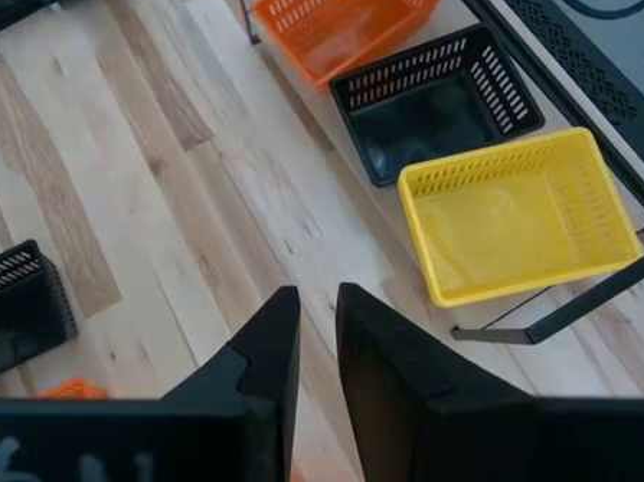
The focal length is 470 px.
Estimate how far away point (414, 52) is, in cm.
42.4
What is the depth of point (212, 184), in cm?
52.0
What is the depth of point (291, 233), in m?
0.494
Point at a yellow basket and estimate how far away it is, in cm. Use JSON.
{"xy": [520, 230], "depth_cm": 40.6}
